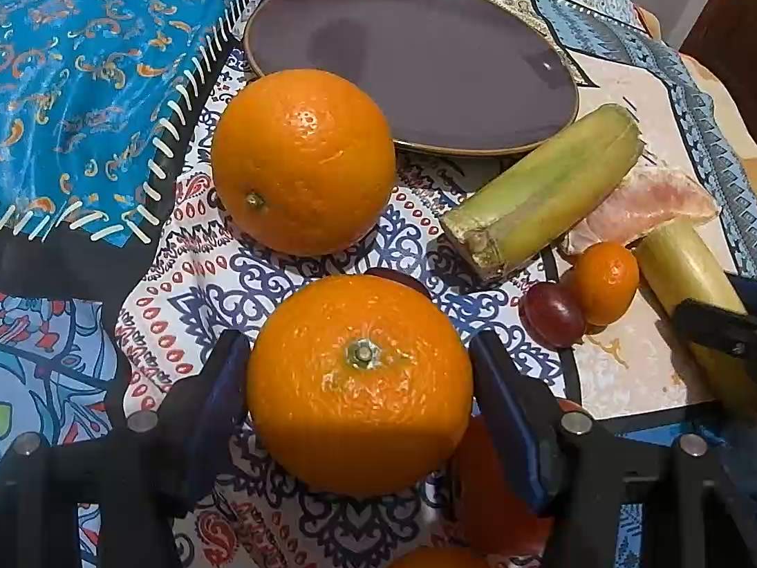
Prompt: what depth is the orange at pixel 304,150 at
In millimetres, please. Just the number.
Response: 123

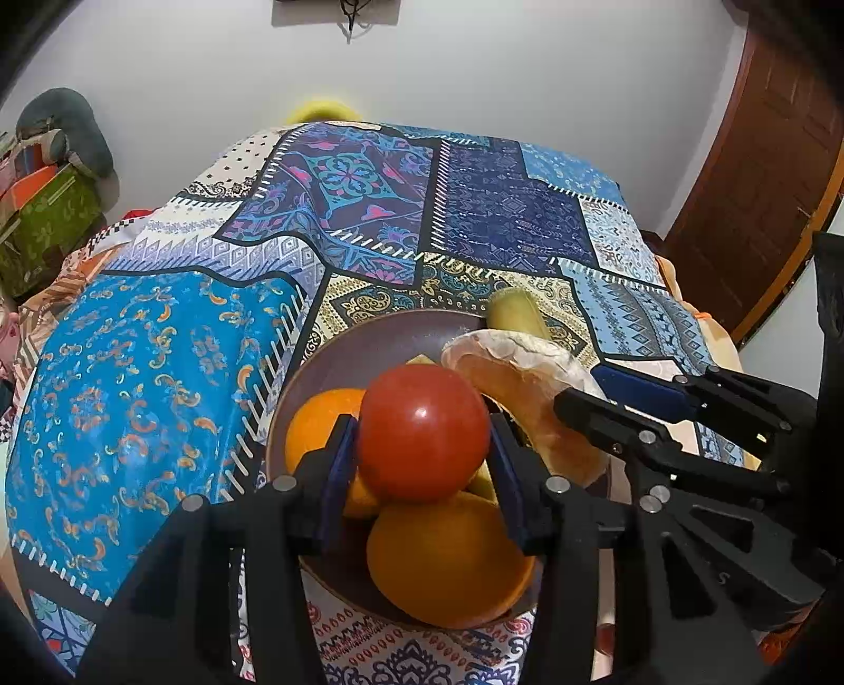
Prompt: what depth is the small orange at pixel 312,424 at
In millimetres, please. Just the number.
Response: 129

